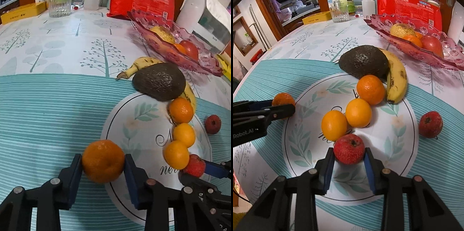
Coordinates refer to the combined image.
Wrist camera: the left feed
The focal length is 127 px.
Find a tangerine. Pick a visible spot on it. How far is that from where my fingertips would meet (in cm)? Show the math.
Where the fingertips would meet: at (100, 158), depth ~ 13.1 cm
Tangerine: at (103, 161), depth ~ 9.9 cm
Forward = object depth - fingertip depth = 9.9 - 13.1 = -3.2 cm
Right of the fingertips ~ 0.2 cm
Down from the fingertips ~ -0.6 cm
Total distance = sqrt(forward**2 + right**2 + down**2) = sqrt((-3.2)**2 + 0.2**2 + (-0.6)**2) = 3.3 cm
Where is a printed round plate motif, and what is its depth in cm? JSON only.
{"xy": [139, 130], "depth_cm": 15.8}
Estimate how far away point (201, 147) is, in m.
0.16
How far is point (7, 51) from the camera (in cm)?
19.3
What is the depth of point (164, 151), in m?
0.14
